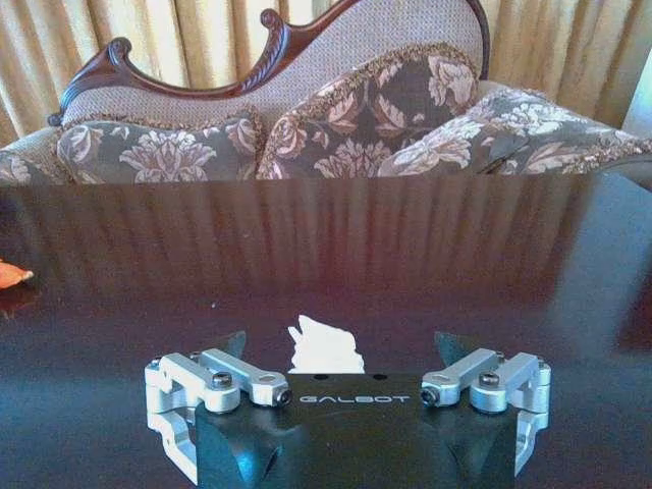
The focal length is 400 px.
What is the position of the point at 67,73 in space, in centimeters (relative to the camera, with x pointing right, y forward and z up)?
(-126.4, 196.8, 86.4)

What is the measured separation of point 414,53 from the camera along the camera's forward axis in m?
1.251

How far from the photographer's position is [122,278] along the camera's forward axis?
1.028 ft

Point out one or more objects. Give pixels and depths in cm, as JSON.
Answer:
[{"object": "white scrap", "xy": [323, 345], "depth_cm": 25.1}]

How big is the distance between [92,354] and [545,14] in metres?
2.378

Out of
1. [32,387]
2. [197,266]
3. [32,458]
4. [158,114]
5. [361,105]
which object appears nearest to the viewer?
[32,458]

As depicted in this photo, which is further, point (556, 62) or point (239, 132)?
point (556, 62)

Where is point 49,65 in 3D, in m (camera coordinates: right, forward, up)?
(-1.345, 1.954, 0.898)

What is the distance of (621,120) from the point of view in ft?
7.047

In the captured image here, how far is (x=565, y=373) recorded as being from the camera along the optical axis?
229 mm

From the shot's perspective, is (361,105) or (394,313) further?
(361,105)

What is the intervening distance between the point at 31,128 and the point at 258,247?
2336mm

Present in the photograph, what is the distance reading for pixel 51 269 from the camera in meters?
0.327

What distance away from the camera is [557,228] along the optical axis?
369mm

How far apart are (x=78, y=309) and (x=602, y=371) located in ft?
1.127

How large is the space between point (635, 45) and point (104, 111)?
247.9 cm

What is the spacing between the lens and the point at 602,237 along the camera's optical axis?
1.160 feet

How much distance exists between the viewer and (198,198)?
17.02 inches
